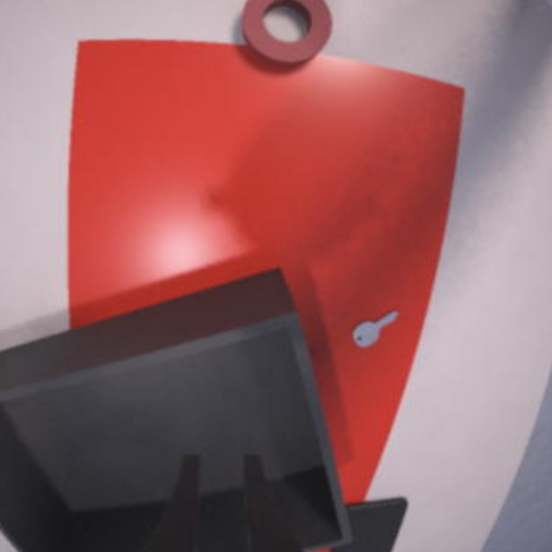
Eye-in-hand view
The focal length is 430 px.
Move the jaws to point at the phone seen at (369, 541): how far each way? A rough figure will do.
Right 0.17 m; down 0.28 m.

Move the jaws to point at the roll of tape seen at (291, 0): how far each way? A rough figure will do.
Right 0.05 m; up 0.22 m.

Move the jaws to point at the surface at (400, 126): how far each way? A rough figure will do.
Right 0.13 m; up 0.14 m.

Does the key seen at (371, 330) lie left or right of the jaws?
Right.

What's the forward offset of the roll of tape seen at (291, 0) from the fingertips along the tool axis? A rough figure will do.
Approximately 0.16 m.

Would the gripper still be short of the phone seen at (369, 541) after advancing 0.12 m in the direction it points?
Yes.

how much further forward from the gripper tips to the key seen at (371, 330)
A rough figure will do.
Approximately 0.17 m.

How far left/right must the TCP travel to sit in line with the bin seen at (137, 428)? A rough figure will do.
Left 0.07 m.

